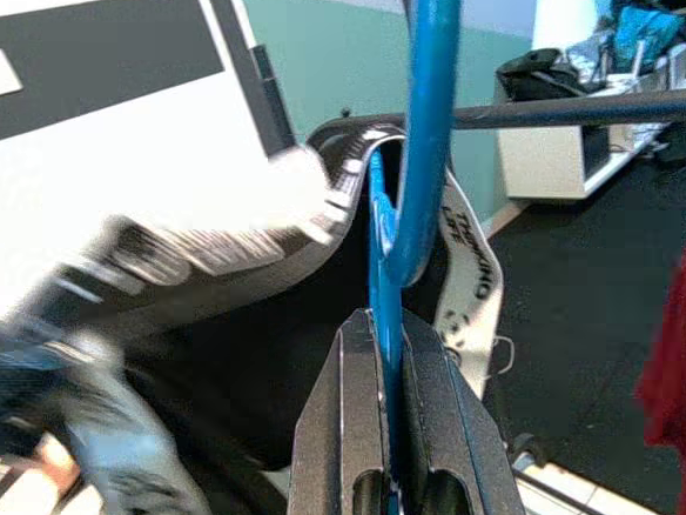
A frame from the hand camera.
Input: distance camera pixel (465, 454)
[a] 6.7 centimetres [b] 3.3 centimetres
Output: a
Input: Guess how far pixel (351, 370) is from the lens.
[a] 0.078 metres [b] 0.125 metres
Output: a
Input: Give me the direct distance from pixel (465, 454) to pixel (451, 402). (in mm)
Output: 9 millimetres
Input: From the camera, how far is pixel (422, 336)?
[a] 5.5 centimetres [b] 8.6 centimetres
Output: b
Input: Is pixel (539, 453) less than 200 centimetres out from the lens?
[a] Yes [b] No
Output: a
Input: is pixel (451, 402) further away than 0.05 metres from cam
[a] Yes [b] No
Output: a
